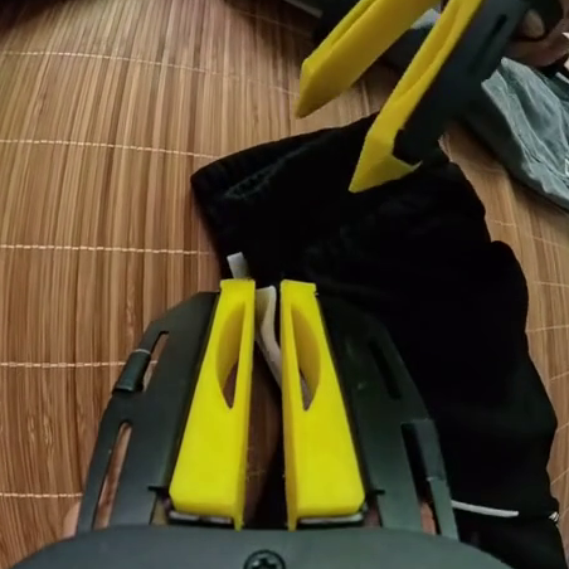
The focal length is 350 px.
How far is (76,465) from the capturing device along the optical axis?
10.9 cm

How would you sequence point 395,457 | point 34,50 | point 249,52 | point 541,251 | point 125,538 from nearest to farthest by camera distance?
point 125,538, point 395,457, point 34,50, point 249,52, point 541,251

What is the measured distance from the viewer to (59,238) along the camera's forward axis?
11.9cm

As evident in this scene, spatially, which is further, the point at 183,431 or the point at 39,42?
the point at 39,42

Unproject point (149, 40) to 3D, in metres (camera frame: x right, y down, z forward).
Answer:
(-0.066, -0.124, 0.147)

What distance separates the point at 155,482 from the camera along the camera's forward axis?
60mm

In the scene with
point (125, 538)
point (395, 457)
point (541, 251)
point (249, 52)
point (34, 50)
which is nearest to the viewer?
point (125, 538)

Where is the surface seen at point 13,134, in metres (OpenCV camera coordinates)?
(-0.112, -0.064, 0.114)

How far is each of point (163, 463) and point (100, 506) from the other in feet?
0.054

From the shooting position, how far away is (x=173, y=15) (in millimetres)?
155

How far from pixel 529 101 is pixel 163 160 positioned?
39.9 centimetres

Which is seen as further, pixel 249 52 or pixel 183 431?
pixel 249 52

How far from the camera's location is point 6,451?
0.319 ft

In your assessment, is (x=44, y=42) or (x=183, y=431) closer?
(x=183, y=431)

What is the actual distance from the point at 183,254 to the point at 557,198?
39.4cm

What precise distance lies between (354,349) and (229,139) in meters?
0.117

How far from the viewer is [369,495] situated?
6.3 cm

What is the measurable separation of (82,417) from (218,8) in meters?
0.221

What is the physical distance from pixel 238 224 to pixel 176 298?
4.1 cm

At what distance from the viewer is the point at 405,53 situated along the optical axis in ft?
0.693

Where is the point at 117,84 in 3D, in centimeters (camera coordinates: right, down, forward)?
(-7.5, -9.2, 13.8)

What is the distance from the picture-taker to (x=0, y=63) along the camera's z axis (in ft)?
0.366

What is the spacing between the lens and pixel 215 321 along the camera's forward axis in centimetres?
9.9
